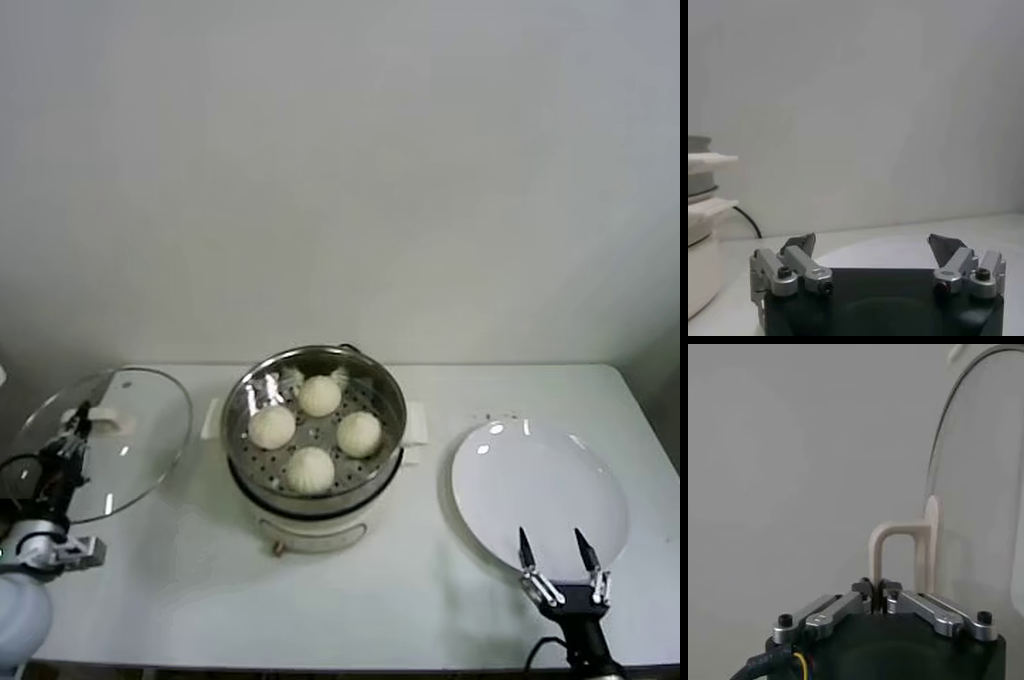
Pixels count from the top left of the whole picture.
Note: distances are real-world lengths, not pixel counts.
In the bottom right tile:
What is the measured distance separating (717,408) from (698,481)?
140 millimetres

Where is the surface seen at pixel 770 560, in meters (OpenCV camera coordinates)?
(-0.165, 0.094, 0.581)

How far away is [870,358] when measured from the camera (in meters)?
0.512

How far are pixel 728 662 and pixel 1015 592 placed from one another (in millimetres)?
583

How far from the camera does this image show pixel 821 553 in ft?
1.872

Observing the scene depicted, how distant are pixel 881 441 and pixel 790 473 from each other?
17.3 centimetres

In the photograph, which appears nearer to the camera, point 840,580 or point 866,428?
point 866,428

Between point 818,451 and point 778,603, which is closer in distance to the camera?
point 818,451

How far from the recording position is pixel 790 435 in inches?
21.14

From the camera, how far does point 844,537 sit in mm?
562

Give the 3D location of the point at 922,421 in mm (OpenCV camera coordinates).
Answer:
(115, -155, 522)

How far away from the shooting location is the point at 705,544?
586 mm

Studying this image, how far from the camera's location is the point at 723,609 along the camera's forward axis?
1.981 feet

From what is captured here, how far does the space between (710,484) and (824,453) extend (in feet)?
0.741

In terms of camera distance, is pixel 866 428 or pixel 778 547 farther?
pixel 778 547

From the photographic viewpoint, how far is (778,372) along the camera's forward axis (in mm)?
522

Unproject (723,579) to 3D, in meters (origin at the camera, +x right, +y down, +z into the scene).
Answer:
(-0.264, 0.135, 0.595)

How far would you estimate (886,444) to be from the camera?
532mm

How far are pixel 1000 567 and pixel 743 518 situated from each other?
1.603 feet

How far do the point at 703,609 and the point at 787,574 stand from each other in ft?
0.644

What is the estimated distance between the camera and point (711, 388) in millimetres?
540
